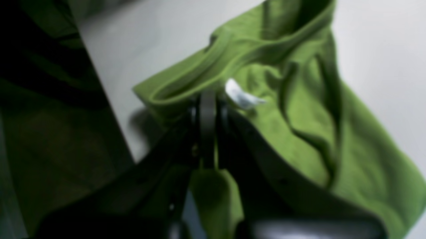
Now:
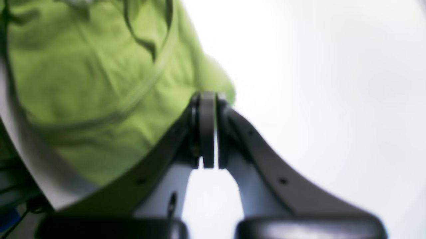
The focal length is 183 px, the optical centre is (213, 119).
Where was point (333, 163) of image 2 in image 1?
out of view
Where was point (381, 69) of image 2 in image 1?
out of view
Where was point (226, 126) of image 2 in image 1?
on the gripper
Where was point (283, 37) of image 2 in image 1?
out of view
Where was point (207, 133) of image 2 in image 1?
moved
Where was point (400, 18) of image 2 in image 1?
out of view
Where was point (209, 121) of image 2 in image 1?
moved
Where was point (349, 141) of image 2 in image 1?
out of view
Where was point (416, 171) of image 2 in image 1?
out of view
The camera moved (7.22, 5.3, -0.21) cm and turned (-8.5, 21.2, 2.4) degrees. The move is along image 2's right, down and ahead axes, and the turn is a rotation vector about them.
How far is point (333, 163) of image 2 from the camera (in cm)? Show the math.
Match in image 1: out of view, so can't triangulate
Depth ≈ 22.9 cm
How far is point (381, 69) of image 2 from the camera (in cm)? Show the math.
Match in image 1: out of view, so can't triangulate
Depth ≈ 25.4 cm
